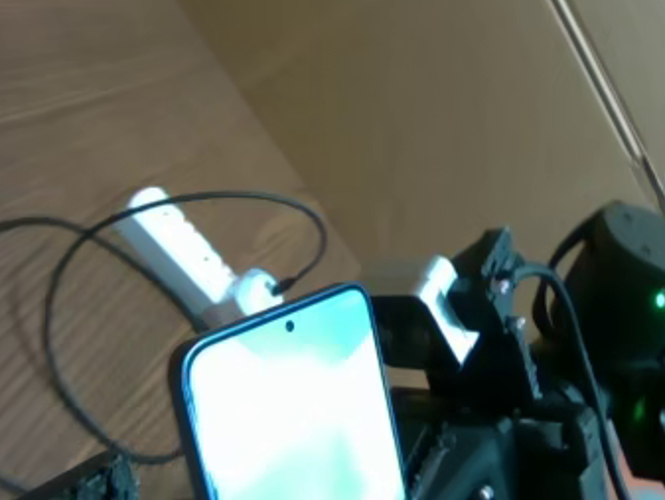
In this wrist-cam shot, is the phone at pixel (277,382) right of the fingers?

no

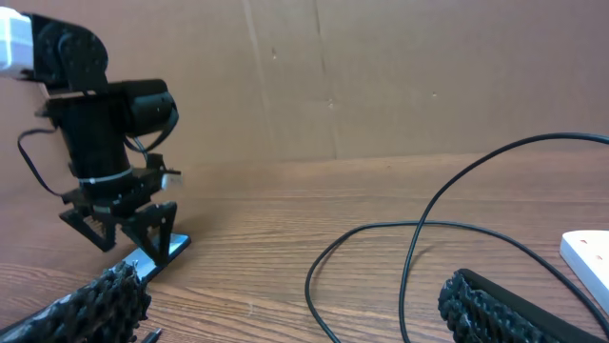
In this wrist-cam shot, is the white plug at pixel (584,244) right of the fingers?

yes

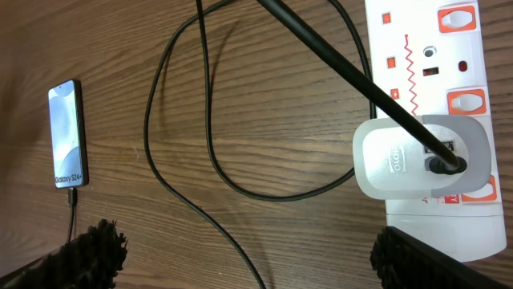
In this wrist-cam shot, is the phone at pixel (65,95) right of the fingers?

no

